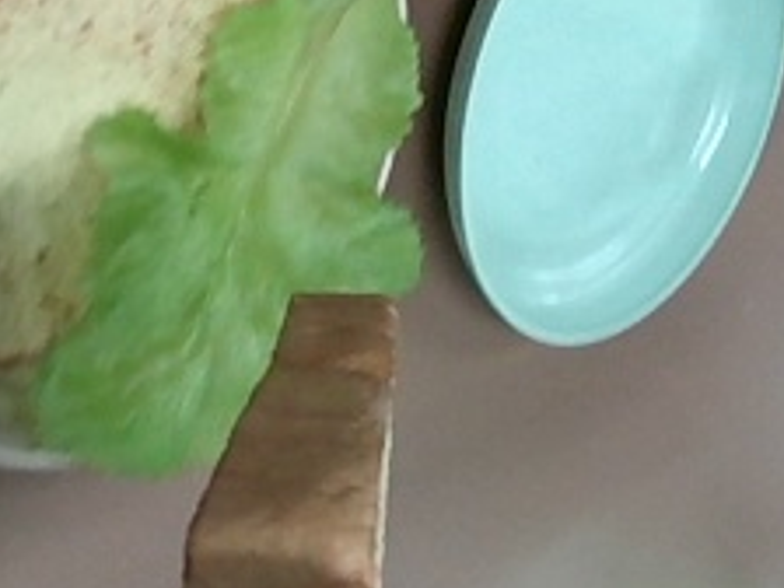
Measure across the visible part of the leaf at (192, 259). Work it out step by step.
Actual size ≈ 15.5 cm
Opposite edges: (36, 398), (418, 58)
Apparent size = √((418 − 36)² + (398 − 58)²) = 511 px
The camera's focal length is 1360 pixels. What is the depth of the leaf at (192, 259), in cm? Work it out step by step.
Depth = focal length × actual size / apparent size = 1360 × 15.5 / 511 = 41.3 cm
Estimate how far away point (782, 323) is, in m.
0.751
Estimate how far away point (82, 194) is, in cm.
37.2
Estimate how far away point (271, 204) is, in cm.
40.0
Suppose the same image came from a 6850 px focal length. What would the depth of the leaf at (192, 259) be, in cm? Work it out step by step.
Depth = focal length × actual size / apparent size = 6850 × 15.5 / 511 = 207.8 cm
